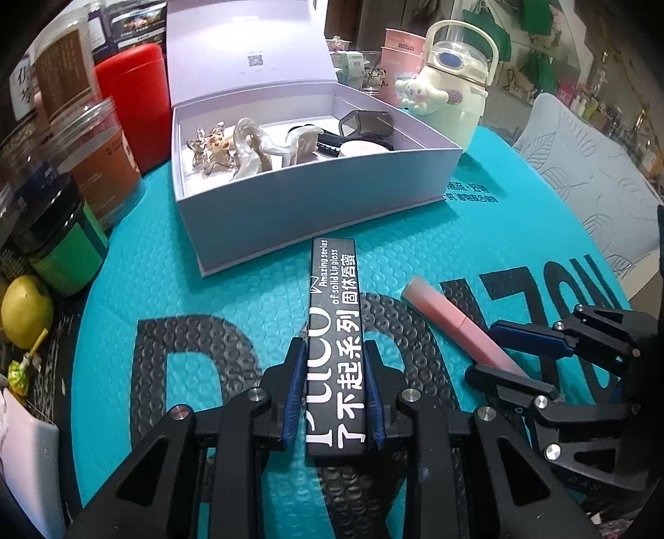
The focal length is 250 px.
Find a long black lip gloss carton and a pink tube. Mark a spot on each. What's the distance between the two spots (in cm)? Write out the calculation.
Long black lip gloss carton: pixel (335, 307), depth: about 11.9 cm
Pink tube: pixel (452, 328), depth: about 13.1 cm
Gap across the image: about 6.9 cm
Depth gap = 13.1 - 11.9 = 1.2 cm
Total distance = sqrt(gap across the image^2 + depth gap^2) = sqrt(6.9^2 + 1.2^2) = 7.0 cm
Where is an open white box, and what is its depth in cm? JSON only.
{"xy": [316, 216], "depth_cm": 15.9}
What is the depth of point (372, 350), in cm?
10.6
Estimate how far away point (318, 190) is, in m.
0.143
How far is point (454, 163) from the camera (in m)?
0.186
